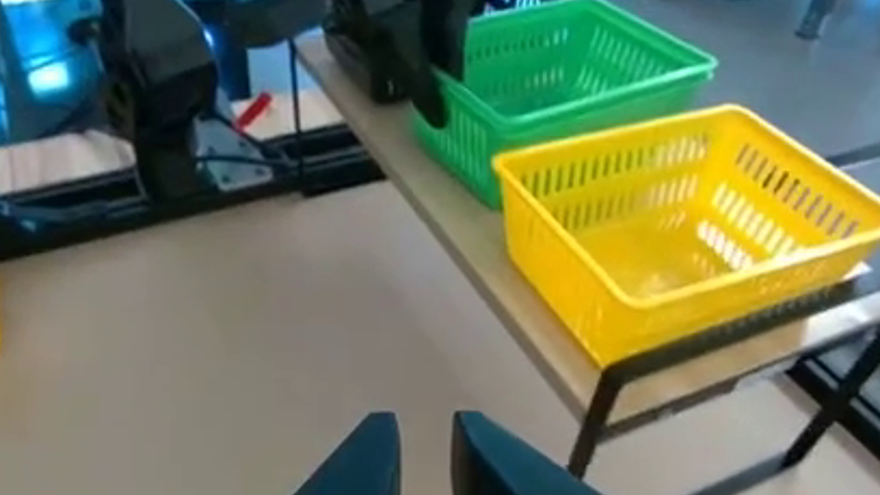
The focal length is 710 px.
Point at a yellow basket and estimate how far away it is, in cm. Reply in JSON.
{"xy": [684, 219], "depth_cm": 40.3}
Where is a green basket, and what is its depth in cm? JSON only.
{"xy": [578, 72], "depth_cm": 48.6}
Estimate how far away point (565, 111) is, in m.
0.367
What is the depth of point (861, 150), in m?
2.611
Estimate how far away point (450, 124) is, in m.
0.402
